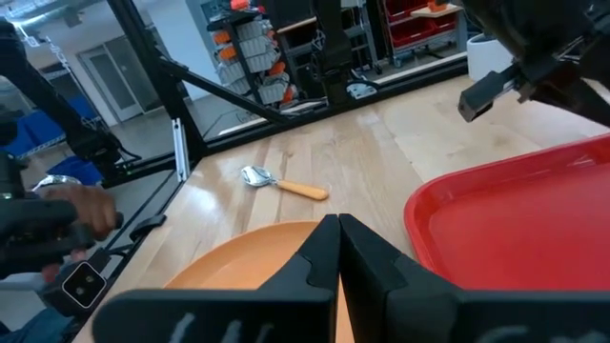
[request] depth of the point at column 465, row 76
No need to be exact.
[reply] About 64 centimetres.
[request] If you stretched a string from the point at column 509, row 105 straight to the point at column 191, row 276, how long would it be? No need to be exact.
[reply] About 50 centimetres.
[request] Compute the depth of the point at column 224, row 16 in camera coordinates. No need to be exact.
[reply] About 235 centimetres.
